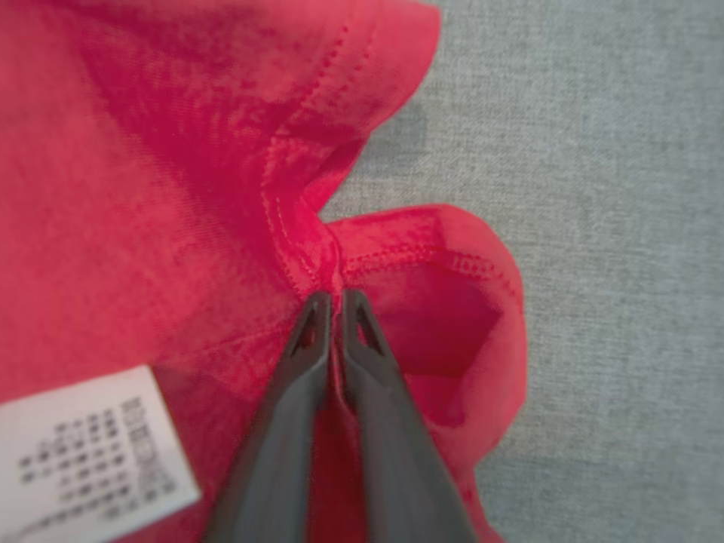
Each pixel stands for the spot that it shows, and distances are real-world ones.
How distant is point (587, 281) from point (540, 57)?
69 mm

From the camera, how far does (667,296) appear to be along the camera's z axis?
0.114m

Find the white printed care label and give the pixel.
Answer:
(80, 453)

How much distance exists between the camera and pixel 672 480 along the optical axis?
4.47 inches

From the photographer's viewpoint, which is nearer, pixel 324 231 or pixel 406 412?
pixel 406 412

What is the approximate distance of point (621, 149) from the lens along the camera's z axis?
11.5 centimetres

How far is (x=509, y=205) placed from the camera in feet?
0.374

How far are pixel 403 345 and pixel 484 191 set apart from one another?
51 millimetres

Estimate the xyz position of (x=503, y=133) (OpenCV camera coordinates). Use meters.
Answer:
(0.042, -0.041, 0.115)

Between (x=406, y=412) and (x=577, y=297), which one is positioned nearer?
(x=406, y=412)

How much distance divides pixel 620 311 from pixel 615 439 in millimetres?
37

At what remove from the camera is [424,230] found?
107 mm

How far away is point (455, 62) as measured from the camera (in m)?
0.116

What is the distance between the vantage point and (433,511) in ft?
0.174

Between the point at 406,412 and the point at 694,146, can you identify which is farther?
the point at 694,146

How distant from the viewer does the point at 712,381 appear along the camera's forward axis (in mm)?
114

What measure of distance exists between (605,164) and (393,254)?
0.224 feet

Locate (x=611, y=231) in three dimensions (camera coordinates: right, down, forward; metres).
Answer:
(0.072, -0.011, 0.114)
